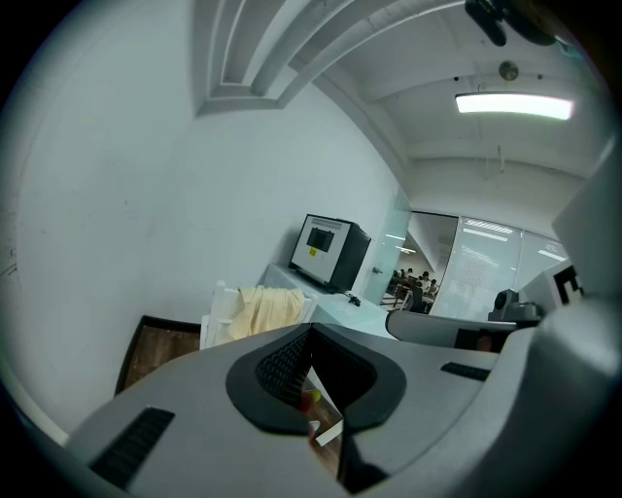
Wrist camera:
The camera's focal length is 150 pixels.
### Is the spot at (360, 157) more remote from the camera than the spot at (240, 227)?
Yes.

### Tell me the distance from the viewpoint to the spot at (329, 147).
4.1 feet.

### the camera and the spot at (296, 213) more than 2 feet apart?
Yes.

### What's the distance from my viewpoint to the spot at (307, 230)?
3.6 feet.

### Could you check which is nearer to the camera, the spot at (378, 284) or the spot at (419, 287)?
The spot at (378, 284).

